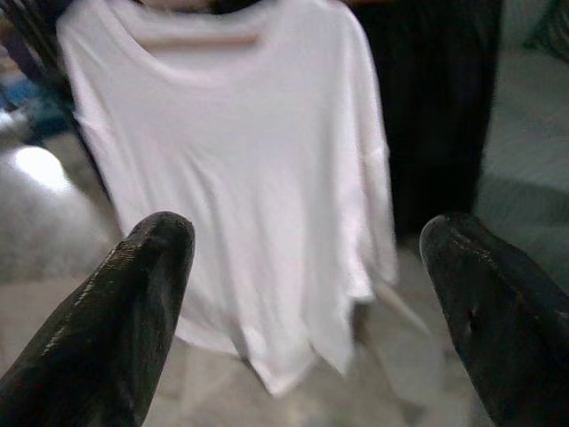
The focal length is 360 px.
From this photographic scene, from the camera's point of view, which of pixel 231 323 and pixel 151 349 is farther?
pixel 231 323

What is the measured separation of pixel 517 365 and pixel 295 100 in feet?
1.20

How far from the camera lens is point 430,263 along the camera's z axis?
0.10 m

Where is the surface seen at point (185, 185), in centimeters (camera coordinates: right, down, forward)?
(-15.1, -3.9, 53.8)

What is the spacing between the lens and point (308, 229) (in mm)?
497

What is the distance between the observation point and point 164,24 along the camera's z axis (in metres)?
0.40

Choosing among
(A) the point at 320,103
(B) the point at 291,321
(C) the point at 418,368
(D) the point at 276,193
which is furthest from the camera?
(C) the point at 418,368

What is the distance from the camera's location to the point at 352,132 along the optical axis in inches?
15.85

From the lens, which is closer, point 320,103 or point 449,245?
point 449,245

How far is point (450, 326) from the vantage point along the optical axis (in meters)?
0.09

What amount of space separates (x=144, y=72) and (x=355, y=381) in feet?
2.35

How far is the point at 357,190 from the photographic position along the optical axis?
0.44 meters

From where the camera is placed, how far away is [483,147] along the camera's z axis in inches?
20.06

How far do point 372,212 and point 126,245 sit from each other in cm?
41.1

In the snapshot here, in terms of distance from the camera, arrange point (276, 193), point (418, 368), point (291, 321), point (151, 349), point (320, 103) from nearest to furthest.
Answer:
point (151, 349) < point (320, 103) < point (276, 193) < point (291, 321) < point (418, 368)

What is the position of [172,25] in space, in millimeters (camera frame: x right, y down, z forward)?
(-127, -207, 400)

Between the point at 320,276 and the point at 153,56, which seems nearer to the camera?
the point at 153,56

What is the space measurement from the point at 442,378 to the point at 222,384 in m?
0.48

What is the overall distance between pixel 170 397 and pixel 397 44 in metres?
0.81

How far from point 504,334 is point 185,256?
0.07m

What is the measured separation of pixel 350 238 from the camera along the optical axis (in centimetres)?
47.1

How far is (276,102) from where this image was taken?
40.6cm

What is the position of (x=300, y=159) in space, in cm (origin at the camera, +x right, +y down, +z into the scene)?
(1.6, -6.4, 44.2)
